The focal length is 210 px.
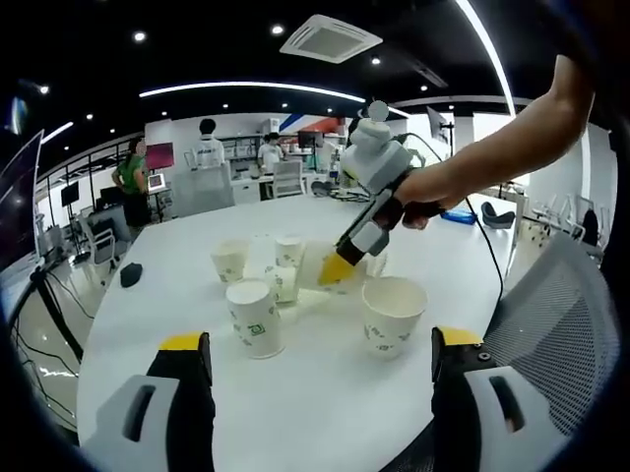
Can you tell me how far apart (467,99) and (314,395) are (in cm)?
578.3

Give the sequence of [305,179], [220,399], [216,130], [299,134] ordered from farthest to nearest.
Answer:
[216,130]
[299,134]
[305,179]
[220,399]

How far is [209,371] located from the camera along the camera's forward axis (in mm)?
76

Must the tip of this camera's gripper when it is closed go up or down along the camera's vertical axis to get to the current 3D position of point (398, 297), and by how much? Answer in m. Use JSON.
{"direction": "down", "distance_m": 0.021}

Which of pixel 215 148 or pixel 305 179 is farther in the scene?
pixel 305 179

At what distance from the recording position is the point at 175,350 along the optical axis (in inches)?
2.77

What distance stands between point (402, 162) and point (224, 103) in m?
5.646

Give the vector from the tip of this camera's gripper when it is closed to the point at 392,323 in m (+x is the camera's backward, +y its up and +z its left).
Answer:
(-0.054, -0.034, -0.072)

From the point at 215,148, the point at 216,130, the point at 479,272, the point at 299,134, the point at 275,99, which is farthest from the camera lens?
the point at 275,99

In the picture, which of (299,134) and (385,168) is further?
(299,134)

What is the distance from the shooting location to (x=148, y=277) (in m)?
0.377

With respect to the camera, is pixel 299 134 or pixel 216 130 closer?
pixel 299 134

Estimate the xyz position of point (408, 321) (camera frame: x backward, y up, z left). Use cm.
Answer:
(-17.4, -8.3, -8.4)

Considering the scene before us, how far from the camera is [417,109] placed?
489.6 centimetres

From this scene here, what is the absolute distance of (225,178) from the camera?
1.506m

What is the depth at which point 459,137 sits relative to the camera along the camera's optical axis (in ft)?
13.893

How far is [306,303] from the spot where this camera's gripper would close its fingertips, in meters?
0.211

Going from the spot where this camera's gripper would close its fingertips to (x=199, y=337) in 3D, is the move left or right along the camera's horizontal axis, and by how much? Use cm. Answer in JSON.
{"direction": "left", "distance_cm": 6.1}

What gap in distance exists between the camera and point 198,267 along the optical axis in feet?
1.428

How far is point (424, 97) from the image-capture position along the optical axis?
4047mm

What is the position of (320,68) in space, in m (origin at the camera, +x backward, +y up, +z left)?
(-3.121, 3.278, -0.007)

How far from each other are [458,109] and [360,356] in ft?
21.026

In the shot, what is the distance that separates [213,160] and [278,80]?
2.712 m

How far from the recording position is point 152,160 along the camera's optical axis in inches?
80.98

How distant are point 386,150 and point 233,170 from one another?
5.321 metres

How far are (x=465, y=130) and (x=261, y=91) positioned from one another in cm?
538.6

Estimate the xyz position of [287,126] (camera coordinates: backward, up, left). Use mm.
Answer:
(-5556, 3239, 958)
